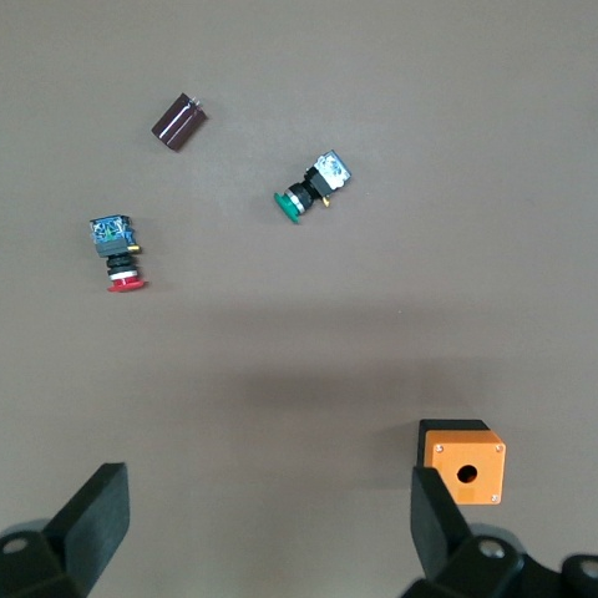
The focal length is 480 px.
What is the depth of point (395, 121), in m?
0.509
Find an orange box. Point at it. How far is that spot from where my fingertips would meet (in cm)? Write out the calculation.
Where the fingertips would meet: at (274, 476), depth: about 16.4 cm
Orange box: at (467, 454), depth: about 50.7 cm
Ahead = object depth - fingertip depth = 50.7 - 16.4 = 34.3 cm
Right of the fingertips: about 18.2 cm
Down from the fingertips: about 10.2 cm
Straight-line distance = sqrt(ahead^2 + right^2 + down^2) = sqrt(34.3^2 + 18.2^2 + 10.2^2) = 40.1 cm
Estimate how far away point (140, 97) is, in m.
0.503
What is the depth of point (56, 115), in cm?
50.6
